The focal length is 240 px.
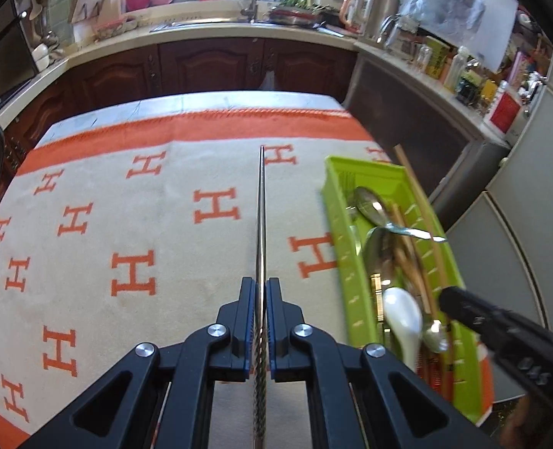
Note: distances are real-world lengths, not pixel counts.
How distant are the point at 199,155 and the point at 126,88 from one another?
669 mm

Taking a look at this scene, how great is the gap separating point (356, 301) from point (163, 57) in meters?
0.867

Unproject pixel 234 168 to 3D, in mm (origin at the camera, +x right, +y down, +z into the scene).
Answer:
(-51, -69, 279)

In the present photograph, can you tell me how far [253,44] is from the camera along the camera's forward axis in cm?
64.3

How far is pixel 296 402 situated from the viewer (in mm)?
142

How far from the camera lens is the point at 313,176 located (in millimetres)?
291

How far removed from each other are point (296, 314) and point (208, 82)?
0.872 m

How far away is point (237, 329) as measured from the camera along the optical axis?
84mm

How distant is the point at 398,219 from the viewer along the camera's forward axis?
0.847ft

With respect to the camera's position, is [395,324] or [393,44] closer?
[395,324]

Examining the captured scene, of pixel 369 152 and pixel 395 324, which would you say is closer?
pixel 395 324

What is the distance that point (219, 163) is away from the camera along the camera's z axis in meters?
0.280

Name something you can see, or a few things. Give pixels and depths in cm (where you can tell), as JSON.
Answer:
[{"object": "cream cloth", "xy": [114, 210], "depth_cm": 21.6}, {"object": "metal chopstick", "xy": [261, 225]}]

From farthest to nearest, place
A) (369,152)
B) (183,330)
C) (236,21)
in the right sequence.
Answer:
(236,21) → (369,152) → (183,330)

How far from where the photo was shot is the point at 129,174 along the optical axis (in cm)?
24.8

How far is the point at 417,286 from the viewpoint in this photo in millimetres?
206

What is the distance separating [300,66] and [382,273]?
860 mm

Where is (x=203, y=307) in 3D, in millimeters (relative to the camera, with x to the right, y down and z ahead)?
(-59, 68, 177)
